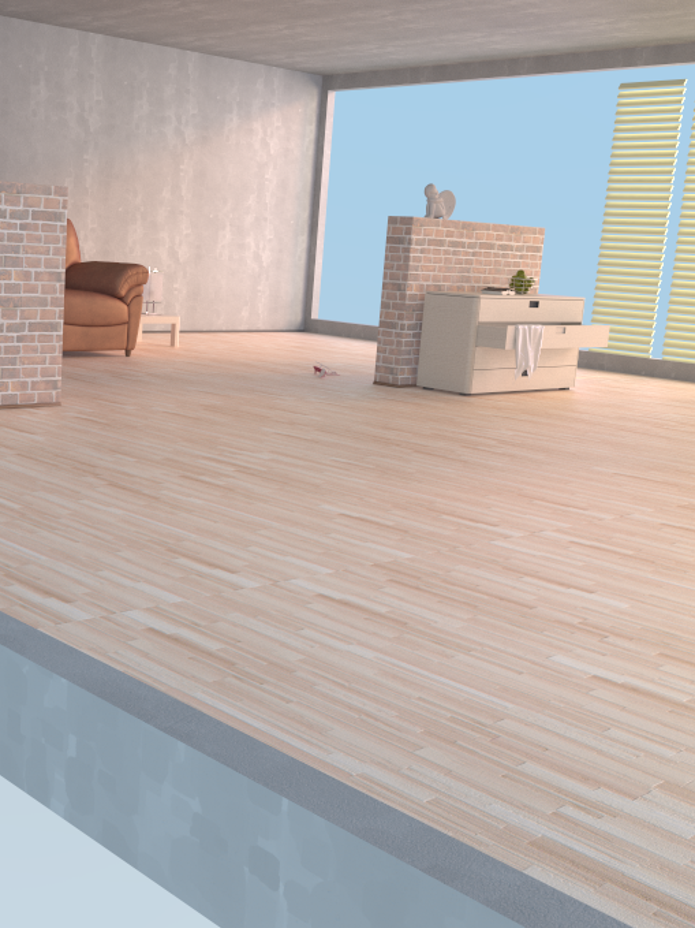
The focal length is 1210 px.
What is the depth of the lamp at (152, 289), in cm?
972.6
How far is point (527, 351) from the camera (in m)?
7.277
